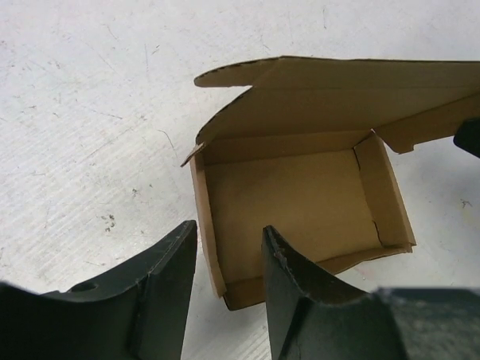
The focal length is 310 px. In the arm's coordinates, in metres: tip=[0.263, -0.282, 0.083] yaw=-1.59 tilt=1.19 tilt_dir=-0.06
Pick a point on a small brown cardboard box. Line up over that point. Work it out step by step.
Small brown cardboard box: at (290, 158)
Where the gripper would land: (223, 246)
Gap right in the image: about 0.047 m
Gap up in the image: about 0.063 m
Image right, in the arm's axes = (cos(yaw), sin(yaw)) = (cos(-1.59), sin(-1.59)) = (-0.019, -1.000)
Image up, in the arm's axes = (-sin(yaw), cos(yaw)) = (1.000, -0.019)
Move = gap right * image right + gap up * image up = 0.047 * (-0.019, -1.000) + 0.063 * (1.000, -0.019) = (0.062, -0.048) m
Target = tip + move = (0.263, -0.282) + (0.062, -0.048) = (0.325, -0.330) m
Length of the move = sqrt(0.062^2 + (-0.048)^2) = 0.078 m
Lined up already (within 0.02 m)? 0.078 >= 0.02, so no
